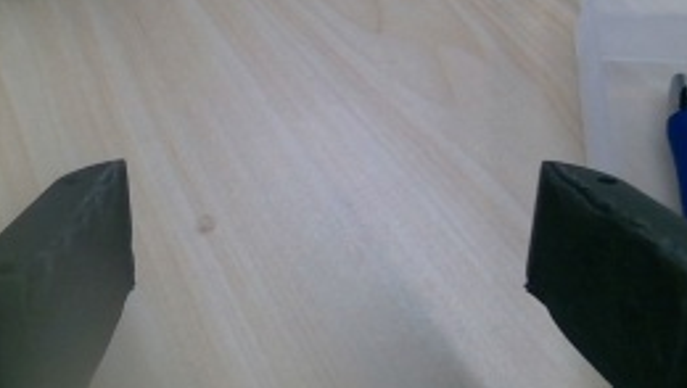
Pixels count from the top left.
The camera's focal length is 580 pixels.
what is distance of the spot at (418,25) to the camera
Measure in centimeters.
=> 20.9 cm
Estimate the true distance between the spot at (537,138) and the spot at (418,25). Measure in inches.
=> 2.4 in
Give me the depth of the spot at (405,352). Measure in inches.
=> 6.0 in
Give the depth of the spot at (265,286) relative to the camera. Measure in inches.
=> 6.4 in
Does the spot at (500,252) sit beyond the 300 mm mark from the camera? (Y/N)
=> N
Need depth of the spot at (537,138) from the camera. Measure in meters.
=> 0.183 m
